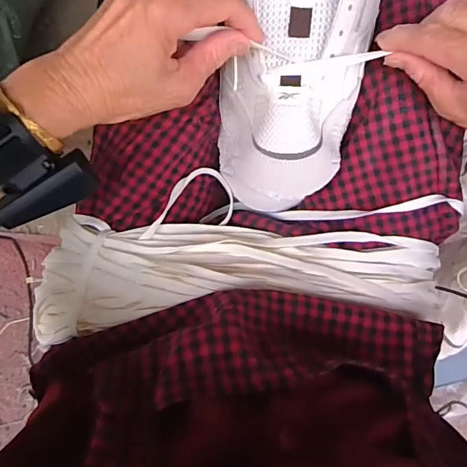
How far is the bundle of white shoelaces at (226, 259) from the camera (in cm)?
38.0
